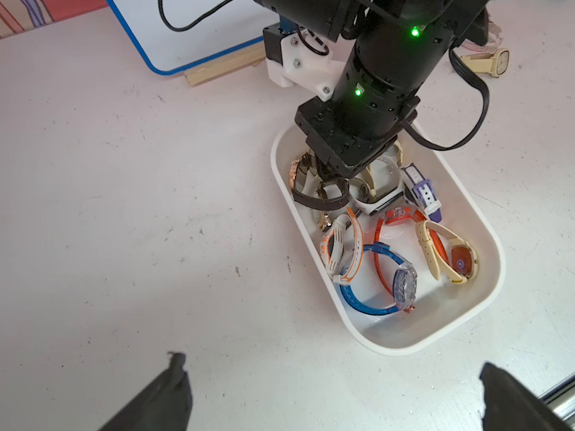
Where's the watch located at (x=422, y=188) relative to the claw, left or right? Right, no doubt.
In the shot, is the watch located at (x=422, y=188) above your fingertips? Yes.
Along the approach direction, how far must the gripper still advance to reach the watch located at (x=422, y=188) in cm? Something like 23.9 centimeters.
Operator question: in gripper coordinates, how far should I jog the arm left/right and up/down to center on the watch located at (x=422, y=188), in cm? It's 9.2 centimeters right and 4.9 centimeters down.
